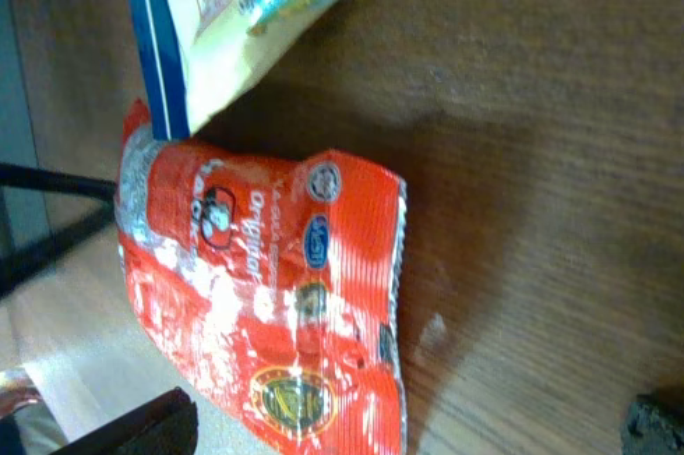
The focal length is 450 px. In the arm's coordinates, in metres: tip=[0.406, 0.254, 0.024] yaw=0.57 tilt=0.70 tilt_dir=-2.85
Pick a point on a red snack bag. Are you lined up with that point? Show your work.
Red snack bag: pixel (263, 237)
Where the gripper would land if lowered vertically: (487, 359)
Error right in the image ≈ -0.054 m
Error up in the image ≈ 0.030 m
Image right, in the arm's axes = (cos(yaw), sin(yaw)) = (cos(0.57), sin(0.57)) = (0.842, 0.540)
Image up, in the arm's axes = (-sin(yaw), cos(yaw)) = (-0.540, 0.842)
Move = error right × image right + error up × image up = -0.054 × (0.842, 0.540) + 0.030 × (-0.540, 0.842) = (-0.062, -0.004) m
New position = tip + move = (0.406, 0.254) + (-0.062, -0.004) = (0.344, 0.250) m
Distance to move = √((-0.062)² + (-0.004)²) = 0.062 m
Lined up (within 0.02 m)? 0.062 ≥ 0.02, so no
